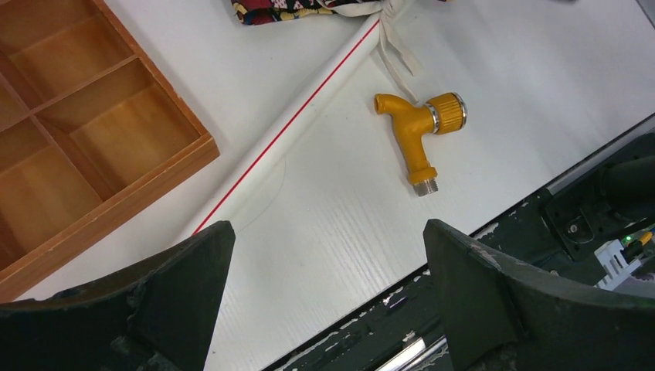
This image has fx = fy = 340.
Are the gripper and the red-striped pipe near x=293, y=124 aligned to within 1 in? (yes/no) no
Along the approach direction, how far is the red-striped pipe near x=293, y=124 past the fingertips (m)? approx. 0.148 m
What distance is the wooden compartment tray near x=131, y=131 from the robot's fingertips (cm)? approx. 22.9 cm
